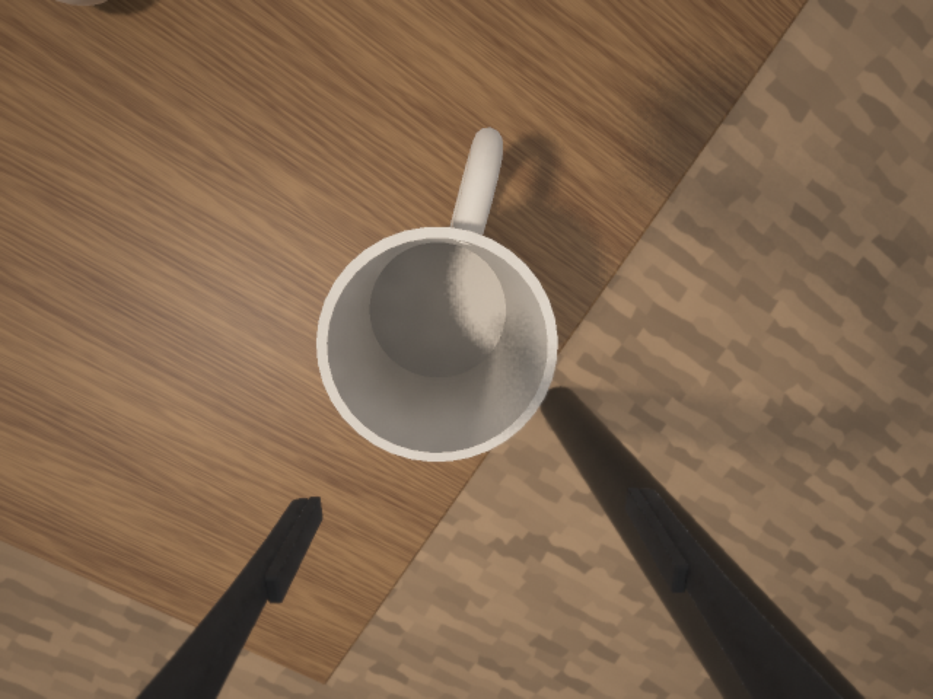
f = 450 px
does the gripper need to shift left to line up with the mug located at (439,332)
yes

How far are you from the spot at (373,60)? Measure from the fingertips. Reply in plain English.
Roughly 18.8 cm.

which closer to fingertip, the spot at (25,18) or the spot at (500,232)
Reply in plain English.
The spot at (500,232) sits closer.

